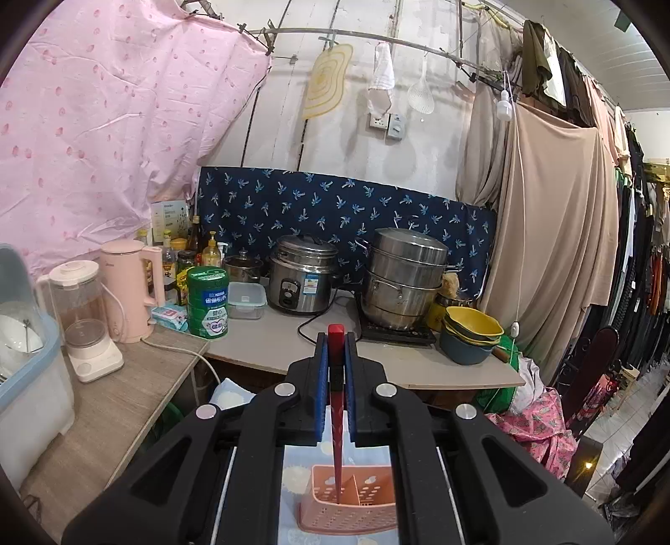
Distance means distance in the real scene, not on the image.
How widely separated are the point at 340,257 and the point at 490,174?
2.766 ft

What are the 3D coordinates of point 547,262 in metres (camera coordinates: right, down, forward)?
(1.057, -0.047, 0.968)

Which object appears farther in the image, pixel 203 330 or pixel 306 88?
pixel 306 88

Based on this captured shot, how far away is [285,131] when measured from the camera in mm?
1094

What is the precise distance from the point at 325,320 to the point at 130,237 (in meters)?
0.787

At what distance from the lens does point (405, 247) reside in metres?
0.780

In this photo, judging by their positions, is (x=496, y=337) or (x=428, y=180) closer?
(x=496, y=337)

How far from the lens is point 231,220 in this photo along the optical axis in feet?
3.702

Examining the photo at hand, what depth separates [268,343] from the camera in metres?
0.723

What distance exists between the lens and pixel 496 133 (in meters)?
0.950

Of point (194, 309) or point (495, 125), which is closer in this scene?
point (194, 309)

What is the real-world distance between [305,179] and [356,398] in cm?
108.4

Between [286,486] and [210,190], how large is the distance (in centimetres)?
117.5

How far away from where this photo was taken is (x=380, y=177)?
1.169 meters

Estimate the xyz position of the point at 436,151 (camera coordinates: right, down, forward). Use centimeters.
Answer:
(50.9, -61.3, 113.6)

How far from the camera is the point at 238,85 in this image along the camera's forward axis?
0.889m

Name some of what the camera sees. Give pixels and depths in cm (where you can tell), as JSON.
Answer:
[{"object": "red chopstick", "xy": [336, 419]}, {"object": "counter", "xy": [272, 340], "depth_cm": 74.7}, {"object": "dish rack", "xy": [25, 377]}, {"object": "pink perforated utensil holder", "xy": [356, 503]}, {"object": "rice cooker", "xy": [302, 277], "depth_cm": 87.5}]

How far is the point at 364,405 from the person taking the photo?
0.235ft
